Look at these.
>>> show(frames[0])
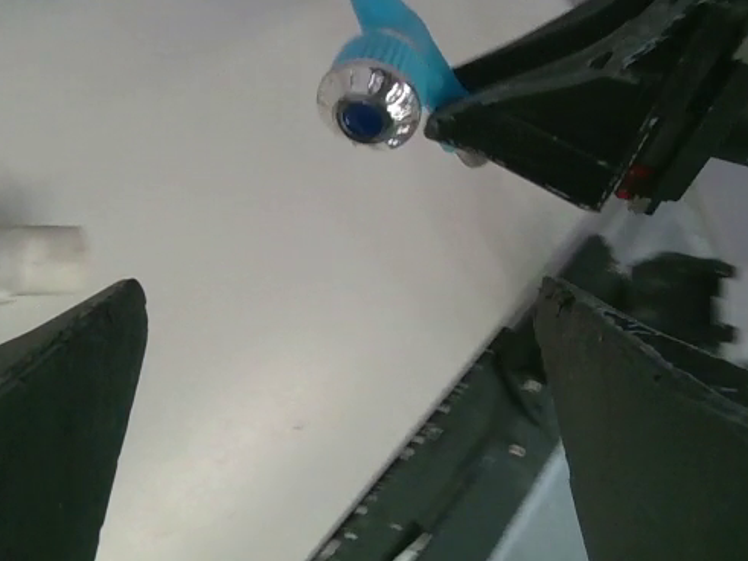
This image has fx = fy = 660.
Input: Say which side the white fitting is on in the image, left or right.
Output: left
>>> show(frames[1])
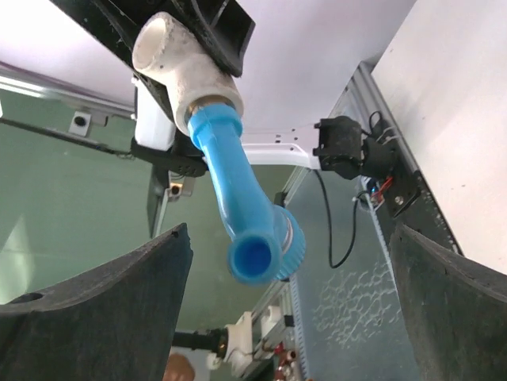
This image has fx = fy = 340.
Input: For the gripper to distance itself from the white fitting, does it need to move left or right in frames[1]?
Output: right
